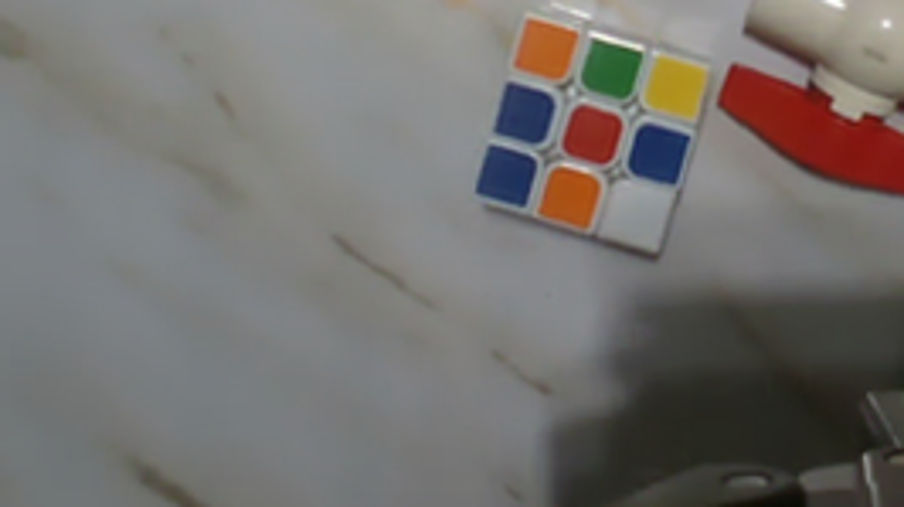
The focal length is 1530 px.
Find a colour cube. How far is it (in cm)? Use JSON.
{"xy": [603, 96], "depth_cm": 41.8}
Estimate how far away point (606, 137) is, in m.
0.42
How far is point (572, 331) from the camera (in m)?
0.47
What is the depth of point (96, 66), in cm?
46.9
